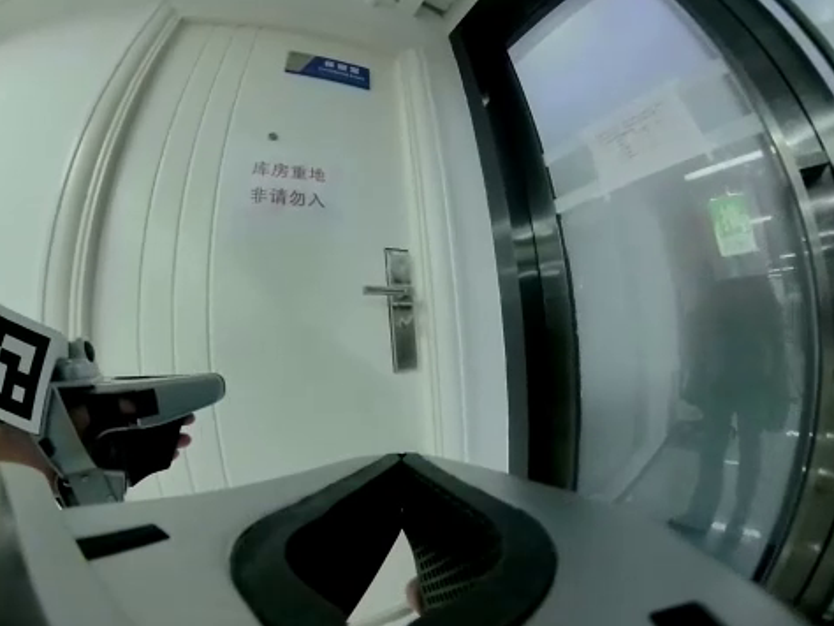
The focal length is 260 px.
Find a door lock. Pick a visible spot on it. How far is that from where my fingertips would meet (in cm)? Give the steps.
Where the fingertips would meet: pixel (385, 448), depth ~ 10.7 cm
Door lock: pixel (396, 336), depth ~ 69.6 cm
Forward = object depth - fingertip depth = 69.6 - 10.7 = 58.9 cm
Right of the fingertips ~ -0.7 cm
Down from the fingertips ~ -1.8 cm
Total distance = sqrt(forward**2 + right**2 + down**2) = sqrt(58.9**2 + (-0.7)**2 + (-1.8)**2) = 58.9 cm
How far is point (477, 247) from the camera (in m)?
0.818
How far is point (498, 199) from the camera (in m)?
0.859
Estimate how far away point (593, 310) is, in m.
0.690
